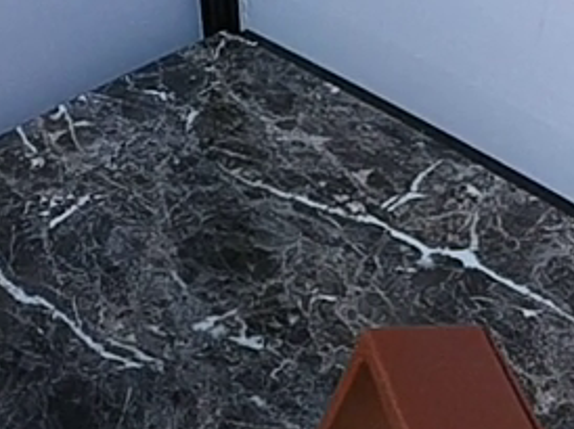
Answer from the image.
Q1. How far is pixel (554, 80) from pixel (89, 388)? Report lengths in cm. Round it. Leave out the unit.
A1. 36

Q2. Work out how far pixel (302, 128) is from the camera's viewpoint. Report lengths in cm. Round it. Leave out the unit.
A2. 56

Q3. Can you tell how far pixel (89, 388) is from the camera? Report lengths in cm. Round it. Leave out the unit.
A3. 39

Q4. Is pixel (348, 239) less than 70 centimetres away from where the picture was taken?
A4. Yes

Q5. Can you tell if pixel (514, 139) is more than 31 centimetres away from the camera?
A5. Yes

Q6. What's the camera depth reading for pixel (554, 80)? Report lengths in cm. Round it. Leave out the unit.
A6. 47

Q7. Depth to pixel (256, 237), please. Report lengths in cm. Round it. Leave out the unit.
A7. 47

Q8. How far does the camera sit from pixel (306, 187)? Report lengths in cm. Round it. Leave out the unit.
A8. 51

